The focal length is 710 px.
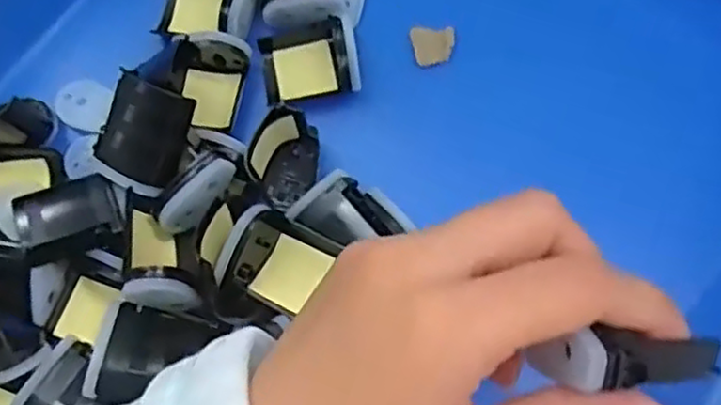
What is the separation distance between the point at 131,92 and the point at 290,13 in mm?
77

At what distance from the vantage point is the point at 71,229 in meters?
0.27

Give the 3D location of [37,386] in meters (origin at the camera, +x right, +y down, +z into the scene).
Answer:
(-0.119, 0.068, 0.258)

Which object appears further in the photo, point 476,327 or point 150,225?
point 150,225

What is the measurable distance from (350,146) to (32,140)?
0.439 feet

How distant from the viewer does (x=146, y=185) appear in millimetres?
262

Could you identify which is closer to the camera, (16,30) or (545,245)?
(545,245)

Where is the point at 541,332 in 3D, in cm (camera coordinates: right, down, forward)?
(4.1, 2.9, 16.0)

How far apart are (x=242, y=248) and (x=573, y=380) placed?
13.2 centimetres

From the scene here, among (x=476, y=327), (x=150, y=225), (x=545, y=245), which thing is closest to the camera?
(x=476, y=327)

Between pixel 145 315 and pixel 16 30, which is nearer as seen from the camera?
pixel 145 315

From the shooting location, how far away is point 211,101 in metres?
0.31

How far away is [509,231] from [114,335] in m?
0.15

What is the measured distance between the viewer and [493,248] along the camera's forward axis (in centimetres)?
17.2

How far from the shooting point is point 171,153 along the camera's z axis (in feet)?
0.87

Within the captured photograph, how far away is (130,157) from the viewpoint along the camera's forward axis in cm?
27.5

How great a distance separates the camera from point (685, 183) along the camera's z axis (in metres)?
0.30

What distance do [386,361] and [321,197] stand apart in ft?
0.41

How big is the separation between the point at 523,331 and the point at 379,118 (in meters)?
0.17

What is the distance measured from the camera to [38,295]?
0.27m

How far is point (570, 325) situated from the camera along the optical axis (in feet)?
0.53

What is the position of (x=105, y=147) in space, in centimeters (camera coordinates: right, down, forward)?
(-9.9, -2.2, 27.4)

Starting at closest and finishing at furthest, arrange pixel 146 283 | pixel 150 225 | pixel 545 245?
1. pixel 545 245
2. pixel 146 283
3. pixel 150 225
